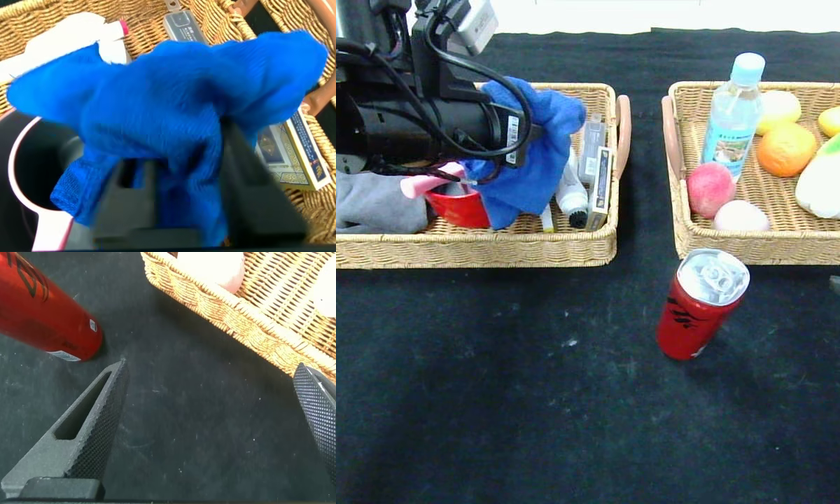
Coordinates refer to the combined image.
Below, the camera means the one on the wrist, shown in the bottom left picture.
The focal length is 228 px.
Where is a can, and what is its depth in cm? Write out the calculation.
Pixel: (31, 311)
Endpoints: (19, 340), (45, 277)
Size in the image = sqrt((45 - 19)^2 + (340 - 277)^2) = 68 px
Physical size ≈ 5.1 cm
Depth = focal length * physical size / size in the image = 228 * 5.1 / 68 = 17.1 cm
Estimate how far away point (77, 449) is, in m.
0.072
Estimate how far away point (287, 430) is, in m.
0.216
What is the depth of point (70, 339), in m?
0.203
